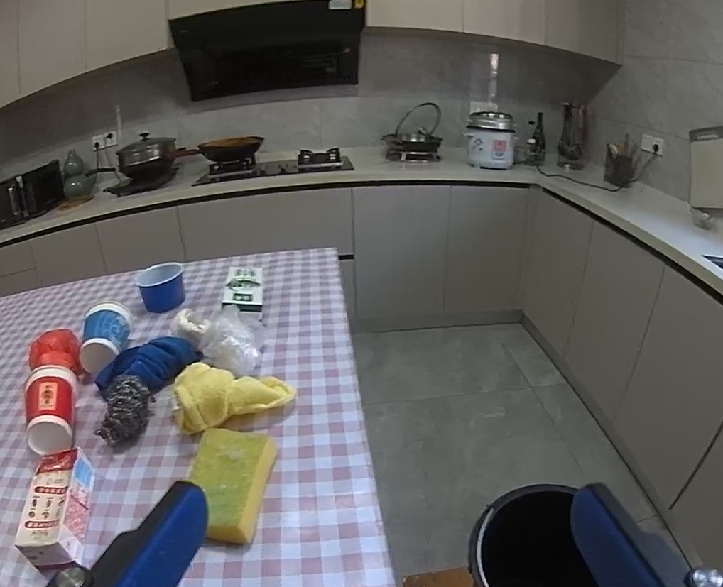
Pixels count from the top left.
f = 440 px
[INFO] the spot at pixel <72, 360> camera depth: 0.5 metres.
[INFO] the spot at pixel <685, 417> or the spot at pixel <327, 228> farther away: The spot at pixel <327, 228>.
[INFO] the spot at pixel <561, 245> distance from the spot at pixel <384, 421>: 1.0 metres.
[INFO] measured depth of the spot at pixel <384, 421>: 1.6 metres.
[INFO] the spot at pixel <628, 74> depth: 1.7 metres.
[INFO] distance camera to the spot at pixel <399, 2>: 1.6 metres.
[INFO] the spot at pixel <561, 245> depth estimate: 1.7 metres.
